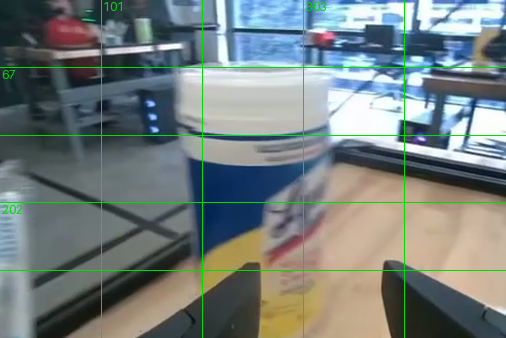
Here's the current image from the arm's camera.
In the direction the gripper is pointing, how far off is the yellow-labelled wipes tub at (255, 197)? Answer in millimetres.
approximately 131 mm
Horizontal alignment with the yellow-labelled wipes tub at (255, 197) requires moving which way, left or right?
left
